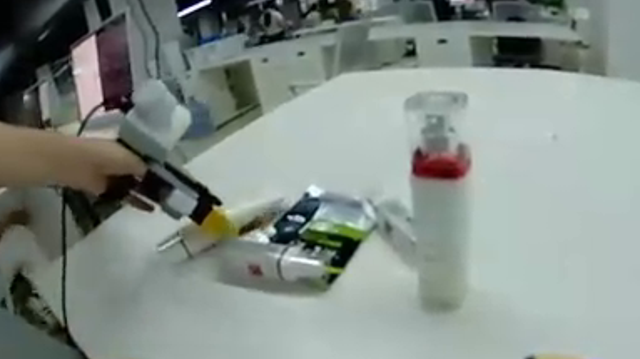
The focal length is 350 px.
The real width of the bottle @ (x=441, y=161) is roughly 3.8 cm.
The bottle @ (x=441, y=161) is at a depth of 21.3 cm.
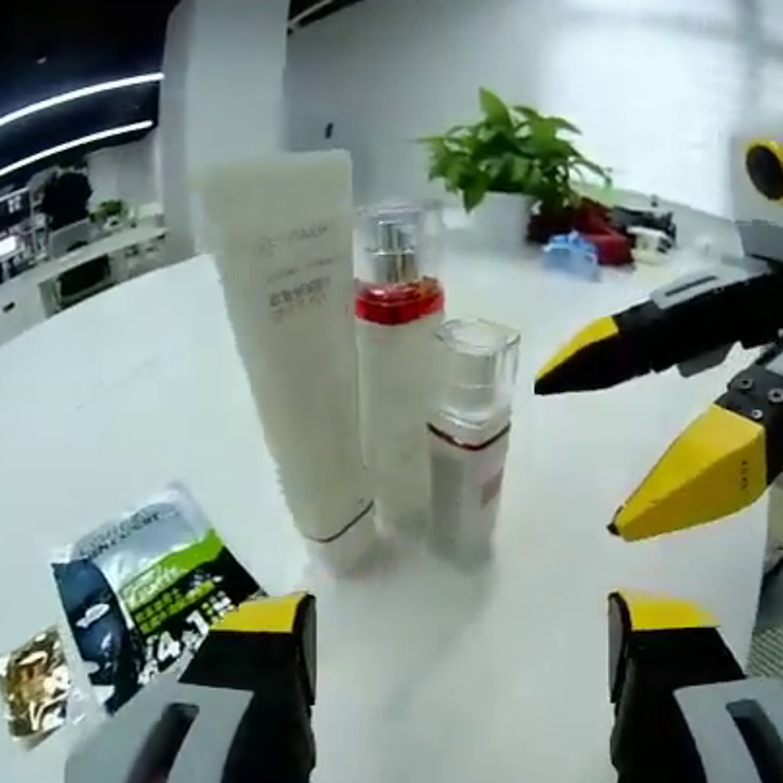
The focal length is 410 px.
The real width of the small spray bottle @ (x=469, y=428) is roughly 3.2 cm.
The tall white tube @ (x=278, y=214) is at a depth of 10.4 cm.
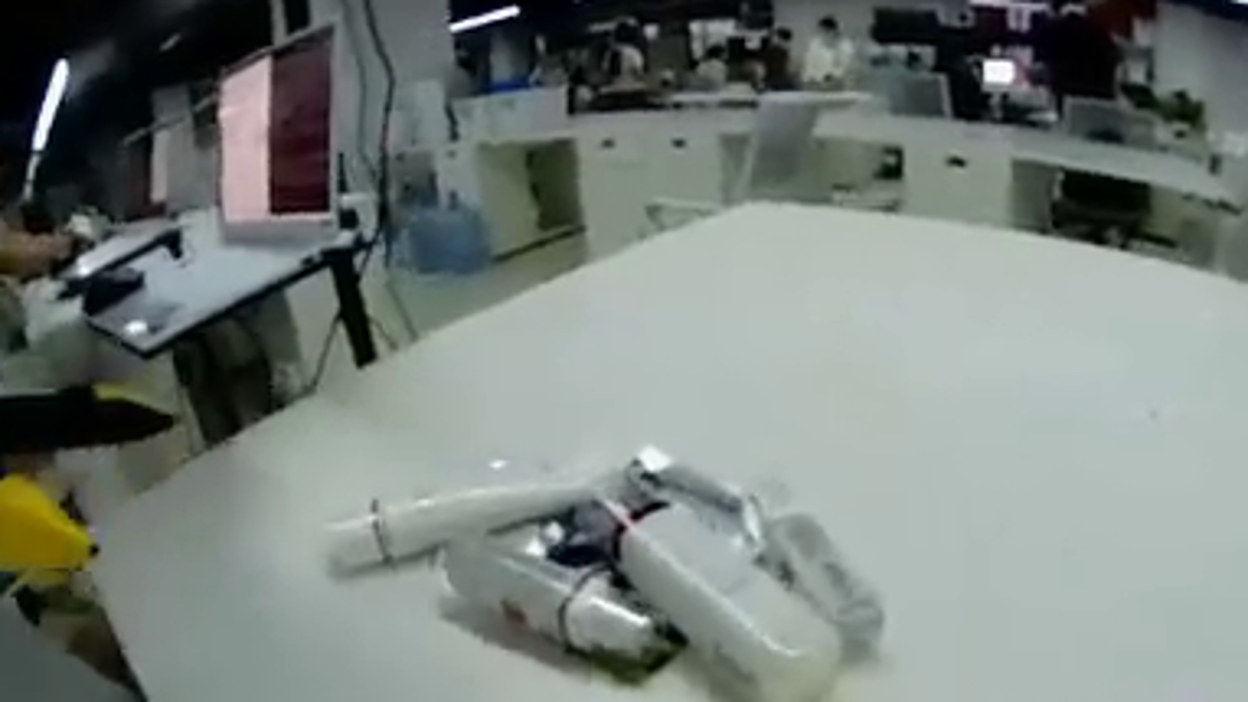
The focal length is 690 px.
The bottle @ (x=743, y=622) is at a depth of 27.7 cm.
